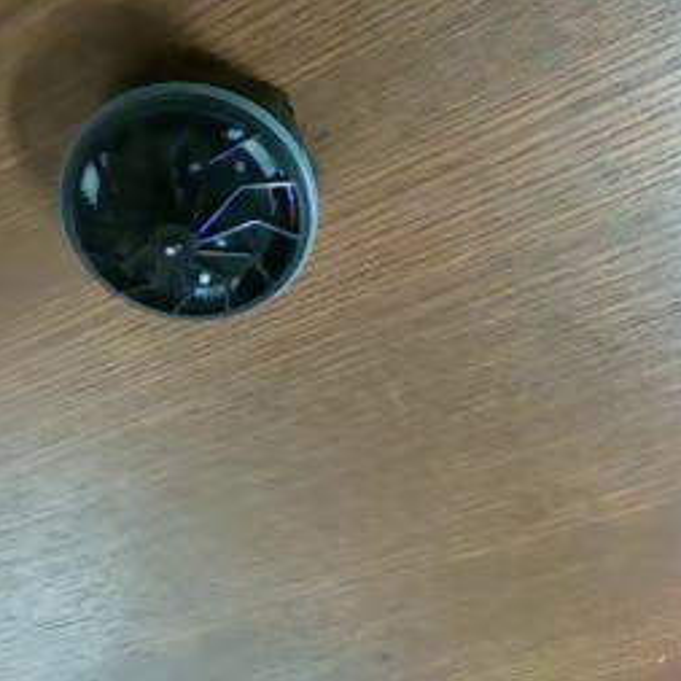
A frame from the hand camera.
Prompt: Which image half, right or left, should the arm drop a lid in so it is on the other side from the black round disc toy?
Response: right

Prompt: Which way should the black round disc toy slide to get farther from the centre of the photo, left or right?
Response: left

